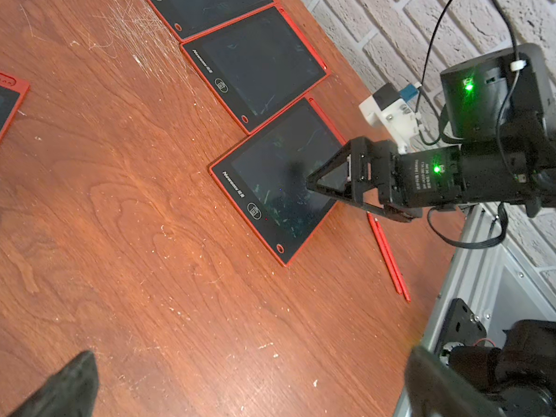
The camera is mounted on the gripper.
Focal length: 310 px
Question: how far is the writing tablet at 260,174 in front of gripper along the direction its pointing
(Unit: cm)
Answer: 29.3

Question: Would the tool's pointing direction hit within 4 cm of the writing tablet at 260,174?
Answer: No

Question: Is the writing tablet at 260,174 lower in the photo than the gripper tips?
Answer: No

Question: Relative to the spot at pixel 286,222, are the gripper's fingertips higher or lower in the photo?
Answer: Lower

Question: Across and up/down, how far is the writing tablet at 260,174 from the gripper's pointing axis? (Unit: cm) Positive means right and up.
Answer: (0.5, -8.6)

